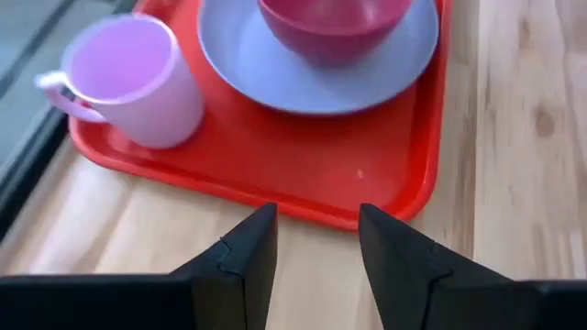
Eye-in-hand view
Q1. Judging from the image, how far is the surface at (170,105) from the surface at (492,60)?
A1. approximately 339 mm

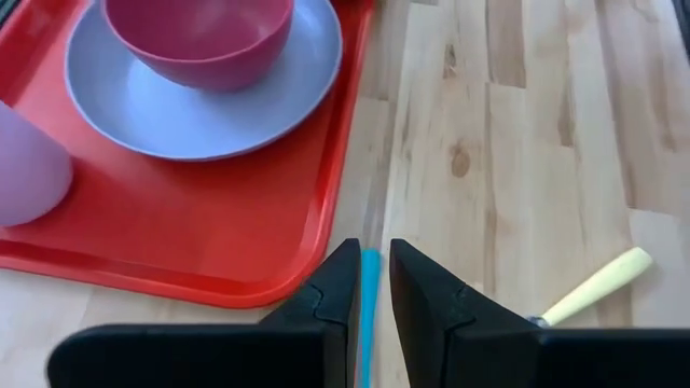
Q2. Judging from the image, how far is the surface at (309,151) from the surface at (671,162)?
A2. approximately 350 mm

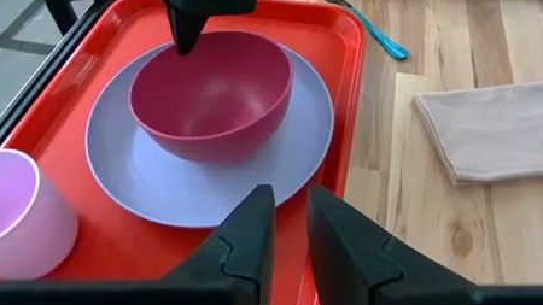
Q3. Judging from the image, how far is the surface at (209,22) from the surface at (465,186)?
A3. approximately 380 mm

